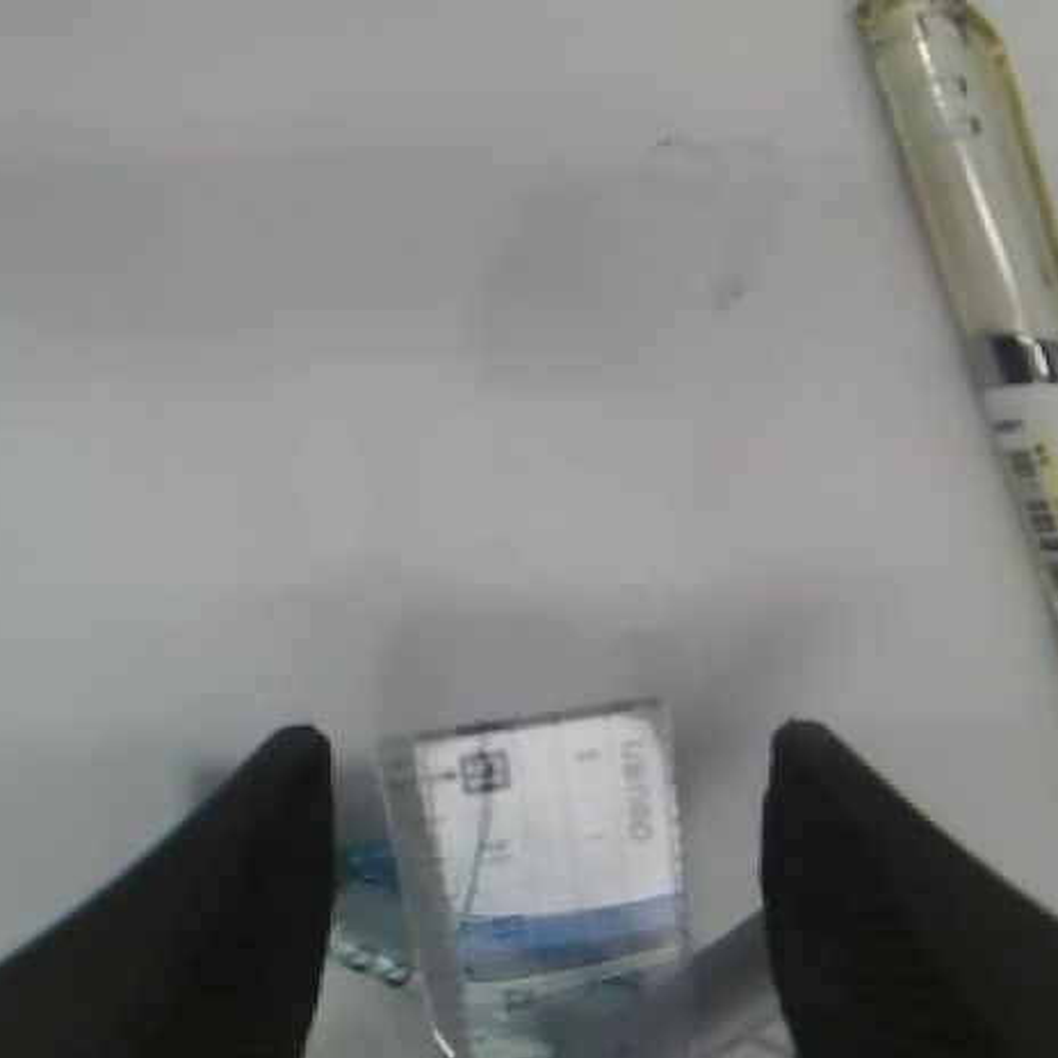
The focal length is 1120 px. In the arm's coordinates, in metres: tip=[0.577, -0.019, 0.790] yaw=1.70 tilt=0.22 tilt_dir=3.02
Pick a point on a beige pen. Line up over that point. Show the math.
Beige pen: pixel (1031, 411)
Going straight down, the gripper lands at: (550, 806)
Offset right in the image ≈ 0.059 m
Offset up in the image ≈ 0.042 m
Image right, in the arm's axes = (cos(yaw), sin(yaw)) = (cos(1.70), sin(1.70)) = (-0.129, 0.992)
Image up, in the arm's axes = (-sin(yaw), cos(yaw)) = (-0.992, -0.129)
Move = offset right * image right + offset up * image up = 0.059 * (-0.129, 0.992) + 0.042 * (-0.992, -0.129) = (-0.049, 0.053) m
New position = tip + move = (0.577, -0.019) + (-0.049, 0.053) = (0.528, 0.034) m
Length of the move = sqrt((-0.049)^2 + 0.053^2) = 0.072 m
Lined up to begin with (within 0.02 m)? 0.072 >= 0.02, so no
